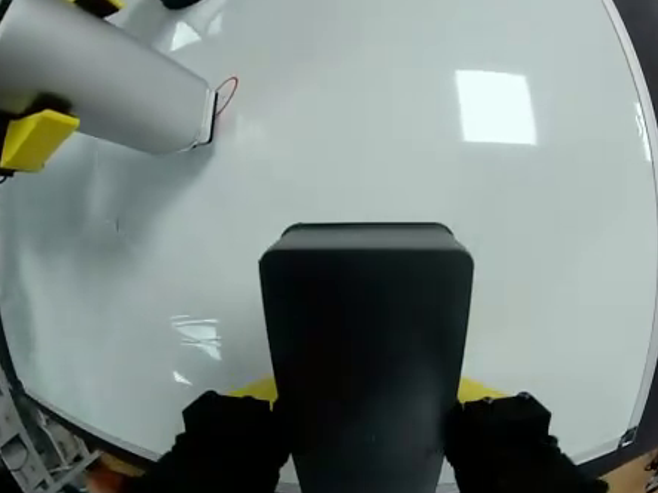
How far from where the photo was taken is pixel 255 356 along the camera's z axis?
0.665 ft

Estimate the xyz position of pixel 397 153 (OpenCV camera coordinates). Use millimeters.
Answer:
(40, -56, 177)

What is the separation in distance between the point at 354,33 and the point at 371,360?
0.664ft

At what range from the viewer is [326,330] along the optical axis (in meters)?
0.072

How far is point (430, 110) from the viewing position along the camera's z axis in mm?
171

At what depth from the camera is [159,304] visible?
0.216m

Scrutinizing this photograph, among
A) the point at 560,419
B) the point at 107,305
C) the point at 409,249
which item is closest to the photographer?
the point at 409,249

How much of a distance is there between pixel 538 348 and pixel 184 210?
10.38 inches

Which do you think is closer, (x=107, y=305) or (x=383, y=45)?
(x=383, y=45)

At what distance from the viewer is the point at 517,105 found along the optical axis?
6.30 inches

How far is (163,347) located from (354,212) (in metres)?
0.184

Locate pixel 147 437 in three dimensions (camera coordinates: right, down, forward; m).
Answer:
(-0.194, 0.191, 0.236)

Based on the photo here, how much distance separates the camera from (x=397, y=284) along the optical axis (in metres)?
0.068

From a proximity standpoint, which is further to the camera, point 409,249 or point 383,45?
point 383,45

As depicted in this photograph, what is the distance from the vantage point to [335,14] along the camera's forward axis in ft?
0.583

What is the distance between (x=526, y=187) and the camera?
163mm

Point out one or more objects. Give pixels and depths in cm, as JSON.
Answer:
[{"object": "eraser", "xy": [366, 363], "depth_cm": 7.3}]

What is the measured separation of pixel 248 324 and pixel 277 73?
0.172m
